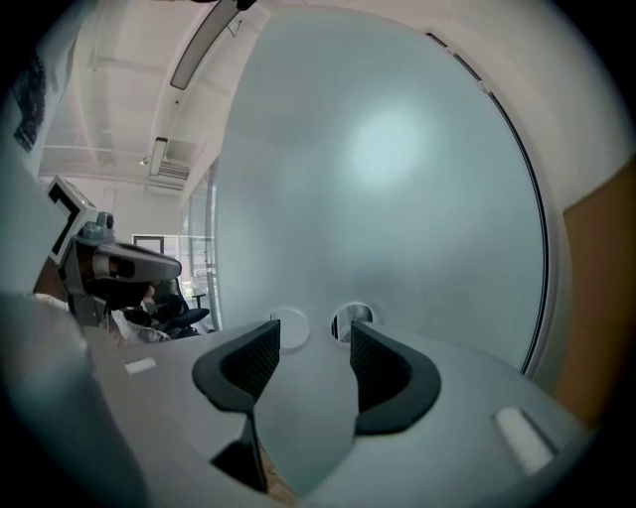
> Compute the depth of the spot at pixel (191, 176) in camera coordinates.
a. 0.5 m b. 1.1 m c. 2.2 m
c
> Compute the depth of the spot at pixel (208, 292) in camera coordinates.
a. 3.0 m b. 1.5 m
b
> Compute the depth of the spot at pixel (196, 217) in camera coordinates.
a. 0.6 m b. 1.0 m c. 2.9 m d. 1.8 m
d
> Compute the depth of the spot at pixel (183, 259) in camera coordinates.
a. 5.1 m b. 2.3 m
b
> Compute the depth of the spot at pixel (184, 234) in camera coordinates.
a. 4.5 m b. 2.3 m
b
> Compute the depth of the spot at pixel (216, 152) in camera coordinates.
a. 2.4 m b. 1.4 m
b
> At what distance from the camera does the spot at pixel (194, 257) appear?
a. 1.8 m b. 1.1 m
a
